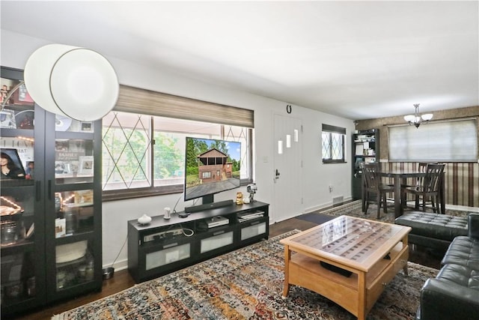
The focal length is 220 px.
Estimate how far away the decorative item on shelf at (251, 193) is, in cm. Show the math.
Opposite edges: (249, 183), (253, 201)
Real size ≈ 27.1 cm
Size in the image = √((253 − 249)² + (201 − 183)²) = 18 px
Depth = focal length × real size ÷ size in the image = 220 × 27.1 ÷ 18 = 331.2 cm
